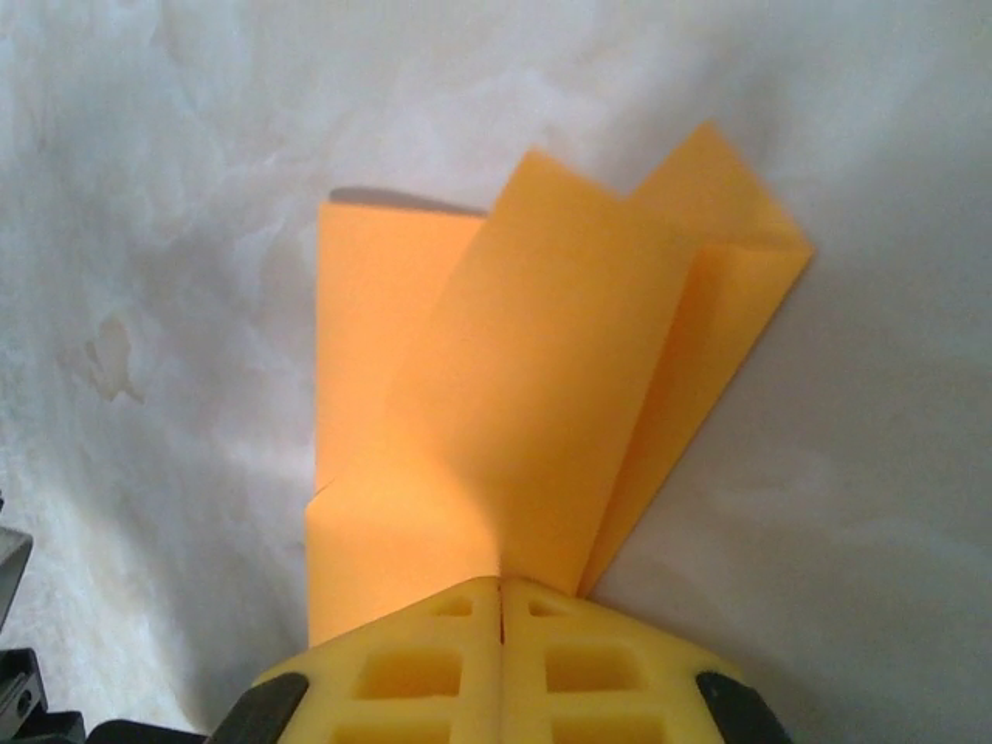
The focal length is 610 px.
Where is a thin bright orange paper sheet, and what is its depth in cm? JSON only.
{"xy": [524, 363], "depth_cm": 8.0}
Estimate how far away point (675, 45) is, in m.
0.065
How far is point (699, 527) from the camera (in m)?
0.072
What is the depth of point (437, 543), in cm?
9.9
